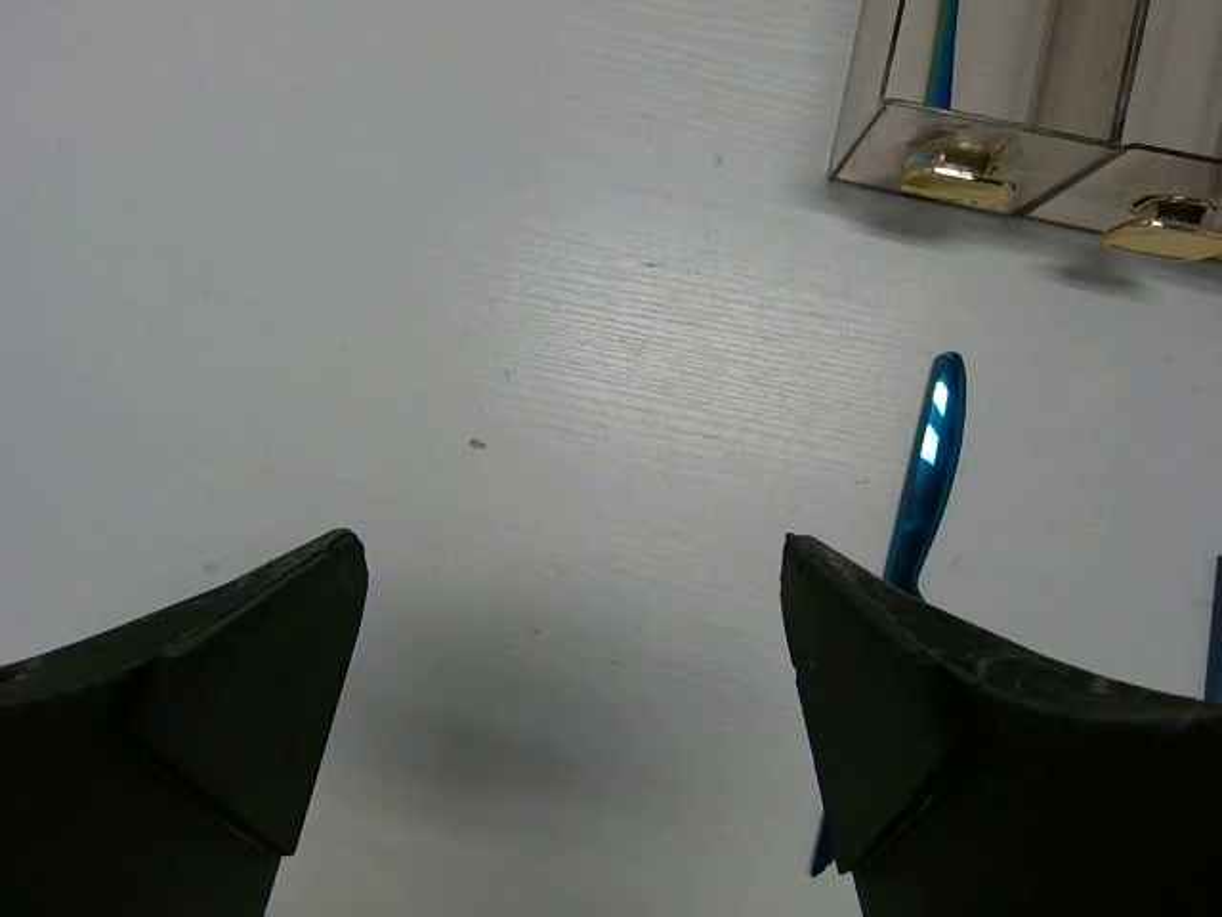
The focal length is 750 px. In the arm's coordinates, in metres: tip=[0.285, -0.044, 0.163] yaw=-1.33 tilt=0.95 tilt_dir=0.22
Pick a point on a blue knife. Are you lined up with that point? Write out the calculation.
Blue knife: pixel (927, 478)
Where the gripper would land if lowered vertically: (574, 530)
Error right in the picture ≈ 0.142 m
Error up in the picture ≈ 0.022 m
Picture right, in the arm's axes = (cos(yaw), sin(yaw)) = (cos(-1.33), sin(-1.33)) = (0.238, -0.971)
Picture up, in the arm's axes = (-sin(yaw), cos(yaw)) = (0.971, 0.238)
Move = error right × picture right + error up × picture up = 0.142 × (0.238, -0.971) + 0.022 × (0.971, 0.238) = (0.055, -0.133) m
Goal = tip + move = (0.285, -0.044) + (0.055, -0.133) = (0.340, -0.177) m
Distance to move = √(0.055² + (-0.133)²) = 0.144 m
Lined up (within 0.02 m)? 0.144 ≥ 0.02, so no
